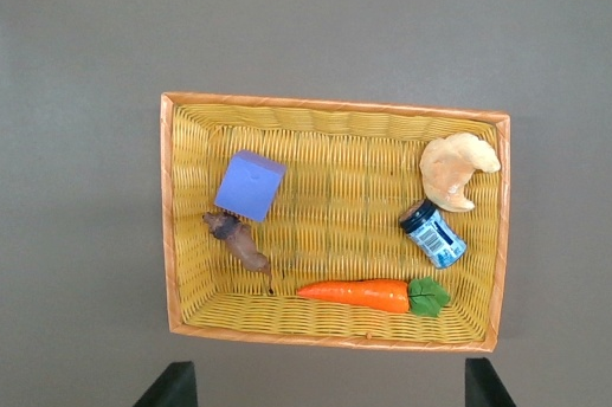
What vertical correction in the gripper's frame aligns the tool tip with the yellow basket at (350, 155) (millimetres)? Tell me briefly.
Go 66 mm up.
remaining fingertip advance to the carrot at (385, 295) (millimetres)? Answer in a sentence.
Along where the gripper points, the separation between its tips and the carrot at (385, 295) is 394 mm.
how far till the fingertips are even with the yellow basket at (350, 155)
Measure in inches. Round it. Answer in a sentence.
Only counting the approach direction, the yellow basket at (350, 155) is forward of the fingertip plane by 17 in.
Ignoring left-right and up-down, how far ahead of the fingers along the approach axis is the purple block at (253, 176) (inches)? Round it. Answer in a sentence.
The fingertips would draw level with the purple block at (253, 176) after a forward move of 14 in.
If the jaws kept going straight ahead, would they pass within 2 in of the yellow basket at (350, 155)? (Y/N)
N.
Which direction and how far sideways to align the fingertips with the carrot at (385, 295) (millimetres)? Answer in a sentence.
The off-center distance of the carrot at (385, 295) from the gripper centerline is 43 mm to the right.
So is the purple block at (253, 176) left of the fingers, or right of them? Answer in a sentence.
To line up with the purple block at (253, 176), the gripper must shift left.
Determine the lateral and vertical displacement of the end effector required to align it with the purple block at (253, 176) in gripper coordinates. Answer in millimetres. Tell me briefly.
Move 108 mm to the left and 44 mm up.
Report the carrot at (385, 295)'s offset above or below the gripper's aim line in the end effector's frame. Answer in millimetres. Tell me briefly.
The gripper should go 105 mm down.
